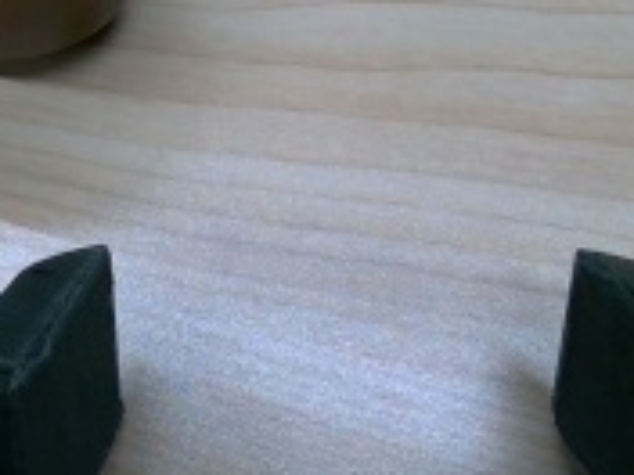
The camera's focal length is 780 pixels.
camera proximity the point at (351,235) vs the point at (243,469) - The point at (243,469).
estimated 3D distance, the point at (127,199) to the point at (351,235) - 35 mm.
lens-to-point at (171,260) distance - 117 mm.
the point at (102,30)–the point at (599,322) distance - 100 mm.
